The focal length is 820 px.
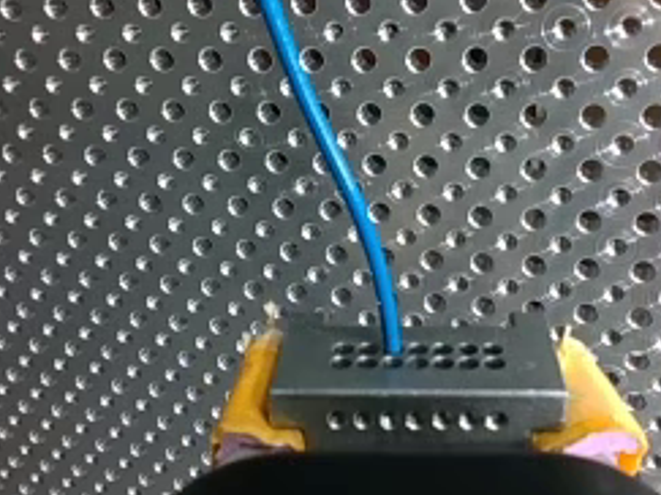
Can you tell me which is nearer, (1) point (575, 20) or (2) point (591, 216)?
(1) point (575, 20)

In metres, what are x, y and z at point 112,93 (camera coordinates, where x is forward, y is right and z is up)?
(0.333, -0.085, 0.060)

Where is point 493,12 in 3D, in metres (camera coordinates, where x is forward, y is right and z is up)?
(0.269, 0.054, 0.078)

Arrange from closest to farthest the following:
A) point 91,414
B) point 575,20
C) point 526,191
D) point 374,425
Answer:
point 374,425 < point 575,20 < point 526,191 < point 91,414

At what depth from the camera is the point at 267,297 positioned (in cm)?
35.7

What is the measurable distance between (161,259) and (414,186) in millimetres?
122

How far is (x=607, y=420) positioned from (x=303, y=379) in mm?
43

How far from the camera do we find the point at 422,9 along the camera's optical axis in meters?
0.277

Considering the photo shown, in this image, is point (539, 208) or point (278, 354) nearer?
point (278, 354)

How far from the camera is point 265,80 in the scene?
12.14 inches

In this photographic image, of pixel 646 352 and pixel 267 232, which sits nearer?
pixel 646 352

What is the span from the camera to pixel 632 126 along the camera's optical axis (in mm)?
272

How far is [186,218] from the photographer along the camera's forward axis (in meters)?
0.350

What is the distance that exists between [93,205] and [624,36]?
8.94 inches

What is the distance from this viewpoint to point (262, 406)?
119 mm

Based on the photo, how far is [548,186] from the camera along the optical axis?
11.48 inches

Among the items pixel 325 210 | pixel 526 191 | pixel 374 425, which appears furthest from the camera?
pixel 325 210

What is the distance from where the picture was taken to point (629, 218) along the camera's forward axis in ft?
0.942

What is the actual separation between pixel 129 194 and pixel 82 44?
0.206 feet

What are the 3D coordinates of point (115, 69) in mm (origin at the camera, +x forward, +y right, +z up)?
(328, -83, 69)

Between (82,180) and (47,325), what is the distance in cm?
8.5

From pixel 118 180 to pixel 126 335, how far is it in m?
0.082

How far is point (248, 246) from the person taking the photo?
0.351 m
